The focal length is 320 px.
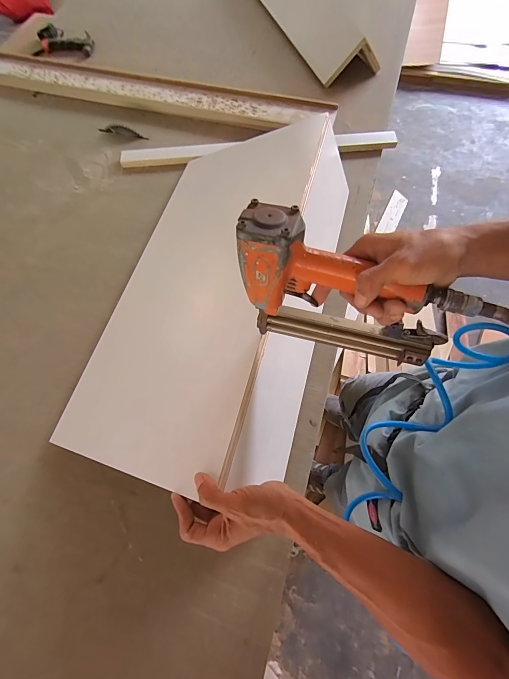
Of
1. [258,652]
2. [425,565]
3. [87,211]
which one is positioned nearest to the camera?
[425,565]

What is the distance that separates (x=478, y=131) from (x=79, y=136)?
2.304 meters

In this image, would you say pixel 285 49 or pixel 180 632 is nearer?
pixel 180 632

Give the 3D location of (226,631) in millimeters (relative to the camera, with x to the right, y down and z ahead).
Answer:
(-41, 428, 474)

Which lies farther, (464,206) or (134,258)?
(464,206)

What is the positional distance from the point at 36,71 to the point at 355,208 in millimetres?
1082

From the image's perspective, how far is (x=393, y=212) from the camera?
1.600 meters

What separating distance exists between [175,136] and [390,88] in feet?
2.123

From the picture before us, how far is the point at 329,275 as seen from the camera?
0.335 metres

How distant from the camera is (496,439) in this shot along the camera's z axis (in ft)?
0.929

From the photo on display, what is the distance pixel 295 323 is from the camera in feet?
1.337

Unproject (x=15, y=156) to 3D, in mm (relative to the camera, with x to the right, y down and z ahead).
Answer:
(-670, -512, 905)

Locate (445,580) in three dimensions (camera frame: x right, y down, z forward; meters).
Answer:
(0.190, 0.240, 0.321)

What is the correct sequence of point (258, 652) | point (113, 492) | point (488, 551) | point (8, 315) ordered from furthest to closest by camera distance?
point (8, 315) > point (113, 492) > point (258, 652) > point (488, 551)

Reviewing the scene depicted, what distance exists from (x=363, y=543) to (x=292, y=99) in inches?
40.28

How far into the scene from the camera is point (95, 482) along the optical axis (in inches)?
21.99

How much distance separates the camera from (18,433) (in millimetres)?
597

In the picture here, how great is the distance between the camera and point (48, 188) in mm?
840

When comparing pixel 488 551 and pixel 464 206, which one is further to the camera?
pixel 464 206

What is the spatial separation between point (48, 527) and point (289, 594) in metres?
0.946

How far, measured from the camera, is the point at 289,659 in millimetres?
1068

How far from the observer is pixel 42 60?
102.1cm

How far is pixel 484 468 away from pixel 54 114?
1.307 meters
